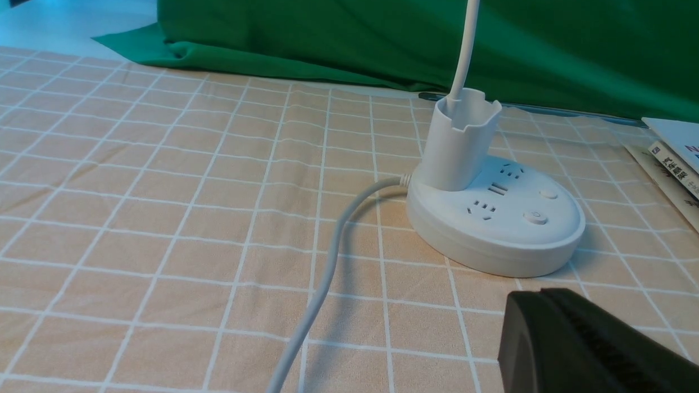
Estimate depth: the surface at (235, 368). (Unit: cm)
27.4 cm

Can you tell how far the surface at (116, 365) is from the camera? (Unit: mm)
267 mm

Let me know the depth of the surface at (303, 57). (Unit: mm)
653 mm

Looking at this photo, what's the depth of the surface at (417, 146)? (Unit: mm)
516 mm

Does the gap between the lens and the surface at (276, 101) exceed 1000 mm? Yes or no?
No

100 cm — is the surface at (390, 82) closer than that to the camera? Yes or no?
Yes

